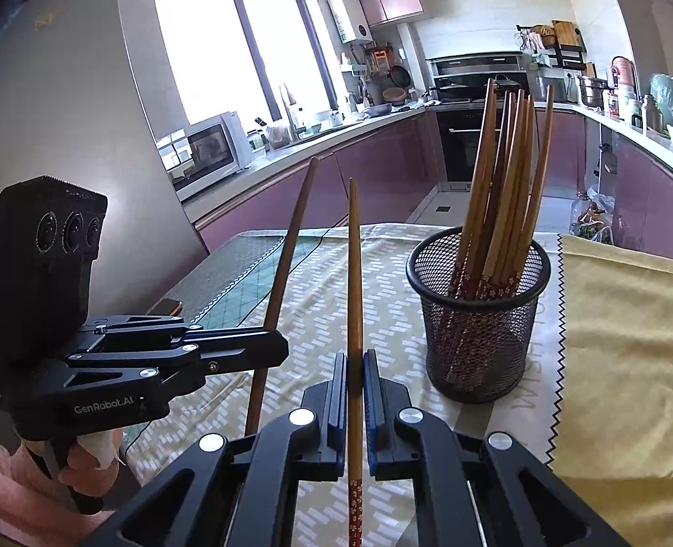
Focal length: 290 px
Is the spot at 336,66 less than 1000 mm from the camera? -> Nope.
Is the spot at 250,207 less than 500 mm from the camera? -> Nope.
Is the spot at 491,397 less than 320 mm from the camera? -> Yep.
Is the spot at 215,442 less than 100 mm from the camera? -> Yep.
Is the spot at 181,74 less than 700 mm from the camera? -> Nope.
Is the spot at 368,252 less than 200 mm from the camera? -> Nope.
